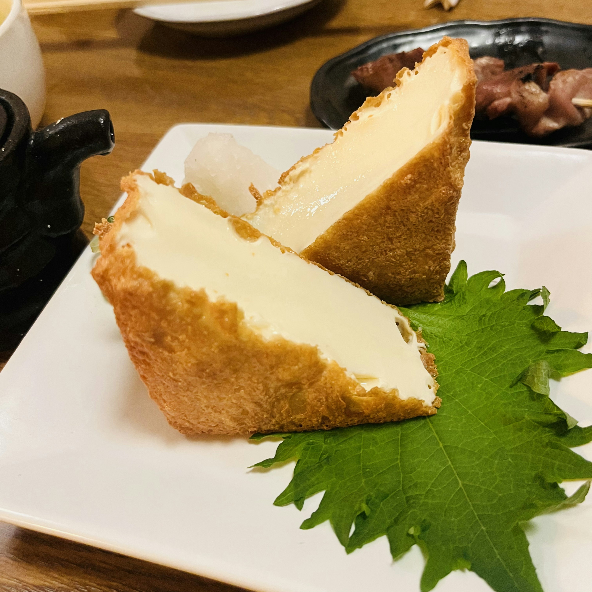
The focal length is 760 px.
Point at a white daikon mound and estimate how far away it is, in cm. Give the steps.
Location: (228, 173)
Edges: (190, 153), (264, 192)
Span in pixels = sqrt((264 - 190)**2 + (192 - 153)**2) = 84 px
Actual span ~ 2.6 cm
Depth = focal length * actual span / span in pixels = 760 * 2.6 / 84 = 23.5 cm
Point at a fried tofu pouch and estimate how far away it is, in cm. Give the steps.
Location: (250, 322)
Edges: (96, 233), (432, 412)
Span in pixels = sqrt((432 - 96)**2 + (412 - 233)**2) = 381 px
Actual span ~ 9.0 cm
Depth = focal length * actual span / span in pixels = 760 * 9.0 / 381 = 18.0 cm
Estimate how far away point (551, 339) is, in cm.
19.4
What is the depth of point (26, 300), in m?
0.231
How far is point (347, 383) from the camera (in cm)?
18.1
